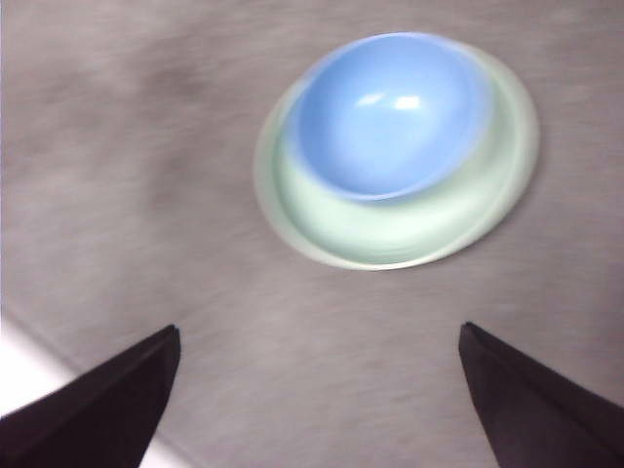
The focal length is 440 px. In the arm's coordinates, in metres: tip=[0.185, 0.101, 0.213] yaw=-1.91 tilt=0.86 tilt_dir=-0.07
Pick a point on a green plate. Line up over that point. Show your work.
Green plate: at (390, 239)
Going straight down, the gripper lands at: (403, 399)
Offset right in the image ≈ 0.000 m
Offset up in the image ≈ 0.112 m
Image right, in the arm's axes = (cos(yaw), sin(yaw)) = (cos(-1.91), sin(-1.91)) = (-0.333, -0.943)
Image up, in the arm's axes = (-sin(yaw), cos(yaw)) = (0.943, -0.333)
Move = offset right × image right + offset up × image up = 0.000 × (-0.333, -0.943) + 0.112 × (0.943, -0.333) = (0.106, -0.037) m
Goal = tip + move = (0.185, 0.101) + (0.106, -0.037) = (0.291, 0.064) m
Length of the move = √(0.106² + (-0.037)²) = 0.112 m
Already lined up (within 0.02 m)? 0.112 ≥ 0.02, so no
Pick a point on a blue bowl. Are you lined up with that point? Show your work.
Blue bowl: at (390, 111)
Going straight down, the gripper lands at: (403, 399)
Offset right in the image ≈ 0.008 m (as if seen from straight overhead; perspective puts the point's pixel left of the landing spot)
Offset up in the image ≈ 0.228 m
Image right, in the arm's axes = (cos(yaw), sin(yaw)) = (cos(-1.91), sin(-1.91)) = (-0.333, -0.943)
Image up, in the arm's axes = (-sin(yaw), cos(yaw)) = (0.943, -0.333)
Move = offset right × image right + offset up × image up = 0.008 × (-0.333, -0.943) + 0.228 × (0.943, -0.333) = (0.212, -0.083) m
Goal = tip + move = (0.185, 0.101) + (0.212, -0.083) = (0.397, 0.018) m
Length of the move = √(0.212² + (-0.083)²) = 0.228 m
Lined up (within 0.02 m)? 0.228 ≥ 0.02, so no
